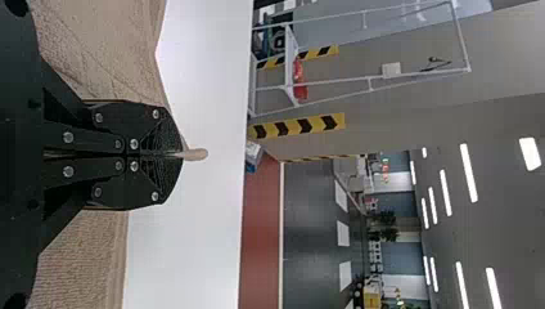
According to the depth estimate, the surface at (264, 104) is 2.3 meters from the camera.
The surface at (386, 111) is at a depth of 2.0 meters.
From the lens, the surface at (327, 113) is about 2.1 meters away.
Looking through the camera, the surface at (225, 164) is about 0.4 meters away.
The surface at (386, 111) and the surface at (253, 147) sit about 1.0 meters from each other.
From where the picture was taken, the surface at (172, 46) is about 0.3 meters away.
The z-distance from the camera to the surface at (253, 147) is 2.1 meters.
